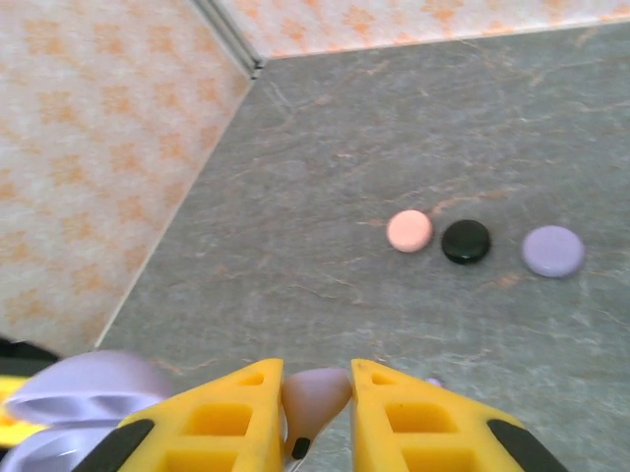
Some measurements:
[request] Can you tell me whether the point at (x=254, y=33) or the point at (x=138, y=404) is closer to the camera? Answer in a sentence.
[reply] Of the point at (x=254, y=33) and the point at (x=138, y=404), the shallower in depth is the point at (x=138, y=404).
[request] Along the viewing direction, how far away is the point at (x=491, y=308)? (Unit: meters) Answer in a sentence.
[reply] Looking through the camera, the point at (x=491, y=308) is about 0.37 m away.
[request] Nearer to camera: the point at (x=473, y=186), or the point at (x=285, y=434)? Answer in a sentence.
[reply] Checking the point at (x=473, y=186) against the point at (x=285, y=434), the one with less depth is the point at (x=285, y=434).
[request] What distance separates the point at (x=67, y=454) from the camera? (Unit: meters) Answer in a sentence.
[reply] Relative to the camera, the point at (x=67, y=454) sits at a depth of 0.11 m.
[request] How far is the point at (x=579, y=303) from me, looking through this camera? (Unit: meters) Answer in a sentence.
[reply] The point at (x=579, y=303) has a depth from the camera of 0.34 m.
